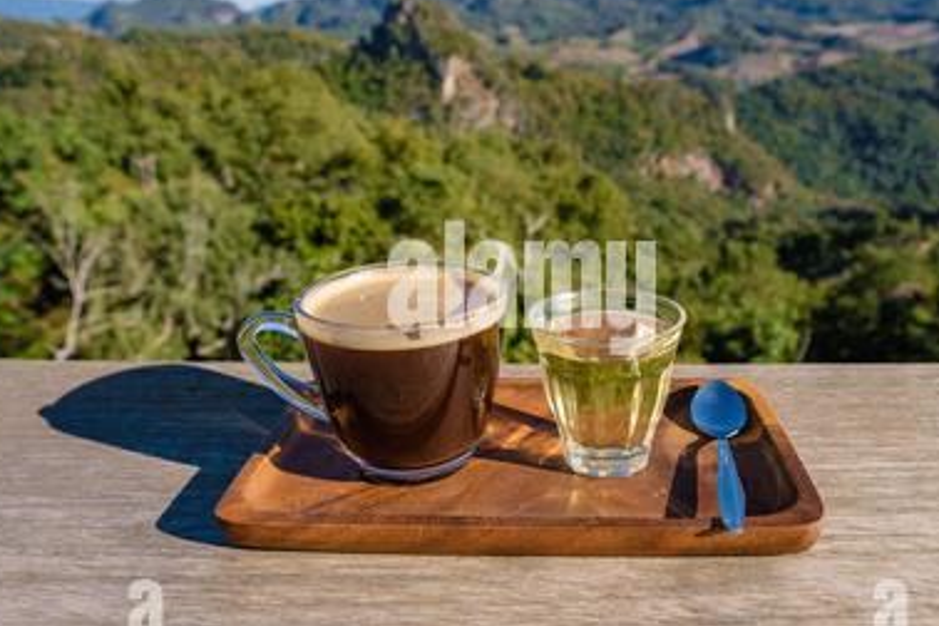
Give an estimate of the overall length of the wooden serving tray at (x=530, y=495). 26.1 centimeters
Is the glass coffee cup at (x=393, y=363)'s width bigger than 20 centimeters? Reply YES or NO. NO
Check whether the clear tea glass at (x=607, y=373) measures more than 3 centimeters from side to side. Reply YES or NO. YES
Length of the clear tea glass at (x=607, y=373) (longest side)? 8.5 centimeters
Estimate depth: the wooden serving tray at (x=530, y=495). 66.6 centimeters
